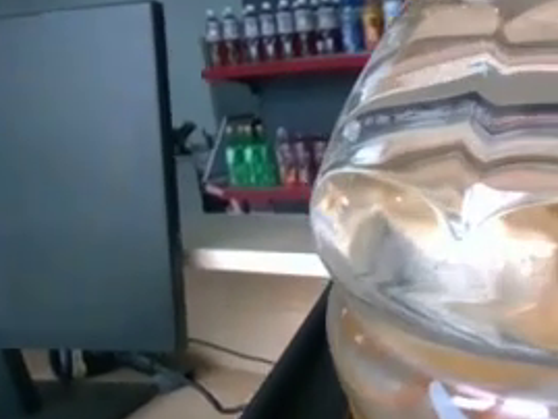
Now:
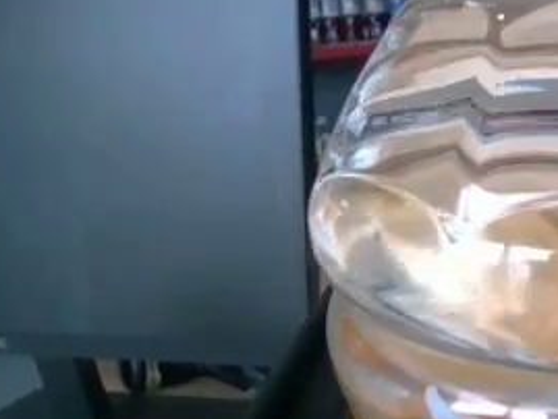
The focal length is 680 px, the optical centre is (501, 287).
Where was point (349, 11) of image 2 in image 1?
[302, 27]
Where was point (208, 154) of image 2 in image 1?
[95, 185]
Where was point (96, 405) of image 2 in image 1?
[23, 390]
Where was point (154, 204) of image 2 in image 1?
[55, 224]
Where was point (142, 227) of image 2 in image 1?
[47, 242]
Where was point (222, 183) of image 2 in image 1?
[107, 208]
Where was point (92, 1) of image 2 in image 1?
[1, 65]
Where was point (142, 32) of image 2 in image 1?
[41, 89]
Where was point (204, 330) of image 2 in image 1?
[97, 324]
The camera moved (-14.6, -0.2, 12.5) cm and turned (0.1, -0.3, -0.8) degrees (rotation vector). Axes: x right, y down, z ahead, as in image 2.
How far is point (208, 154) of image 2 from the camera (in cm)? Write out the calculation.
Match in image 1: (95, 185)
Lens distortion: small
With the camera's turn undone = (95, 185) rotated by (-0.1, 0.3, 0.8) degrees = (101, 181)
Disparity in x = 101 - 208 = -107 px
Pixels from centre = 101 - 501 = -400 px
Depth = (focal length * move right - pixels from centre * move ahead) / disparity = (680 * (-14.6) - (-400) * 12.5) / (-107) = (-9928 - (-5000)) / (-107) = -4928 / (-107) = 46.1 cm
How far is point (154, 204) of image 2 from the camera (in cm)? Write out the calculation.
Match in image 1: (55, 224)
Lens distortion: small
With the camera's turn undone = (55, 224) rotated by (-0.1, 0.3, 0.8) degrees = (61, 219)
Disparity in x = 61 - 154 = -93 px
Pixels from centre = 61 - 501 = -440 px
Depth = (focal length * move right - pixels from centre * move ahead) / disparity = (680 * (-14.6) - (-440) * 12.5) / (-93) = (-9928 - (-5500)) / (-93) = -4428 / (-93) = 47.6 cm
